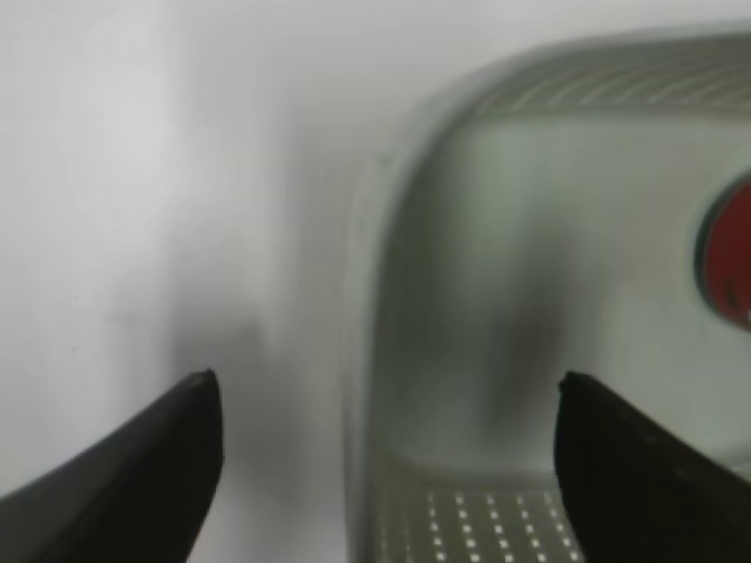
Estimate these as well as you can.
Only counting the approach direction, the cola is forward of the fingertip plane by sixty-six millimetres.
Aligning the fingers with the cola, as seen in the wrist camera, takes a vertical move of fifteen millimetres up.
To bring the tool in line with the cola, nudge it right.
